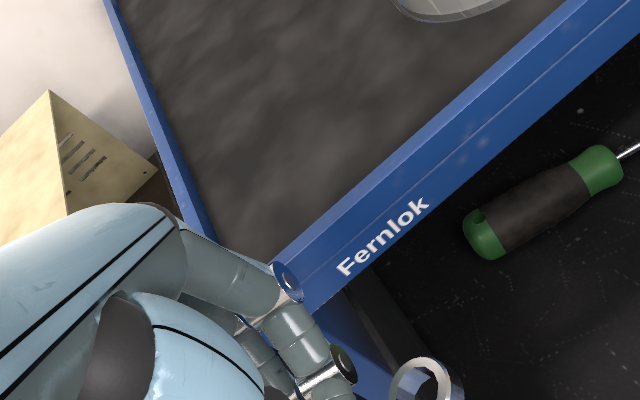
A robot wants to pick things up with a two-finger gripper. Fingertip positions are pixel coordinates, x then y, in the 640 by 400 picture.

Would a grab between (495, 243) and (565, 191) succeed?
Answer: No

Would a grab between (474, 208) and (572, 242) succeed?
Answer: Yes

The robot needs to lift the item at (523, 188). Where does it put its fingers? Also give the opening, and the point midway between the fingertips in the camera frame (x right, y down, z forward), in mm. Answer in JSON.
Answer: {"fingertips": [[525, 176], [576, 238]], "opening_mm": 60, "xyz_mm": [147, 4, 377]}

